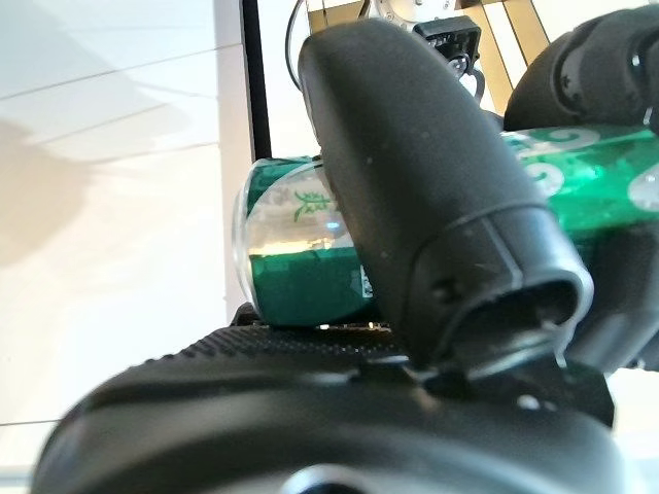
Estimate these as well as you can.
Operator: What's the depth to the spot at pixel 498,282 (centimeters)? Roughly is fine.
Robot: 5
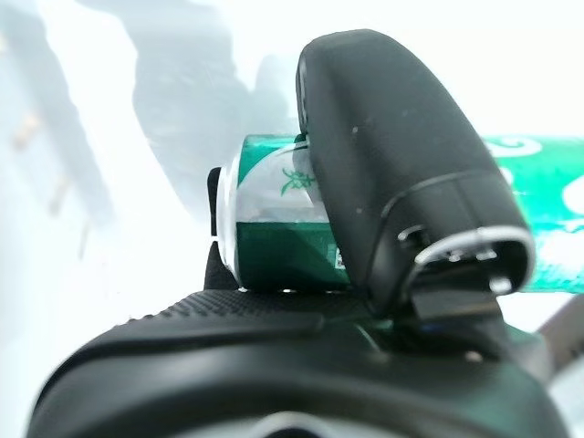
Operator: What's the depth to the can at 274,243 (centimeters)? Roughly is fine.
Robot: 8
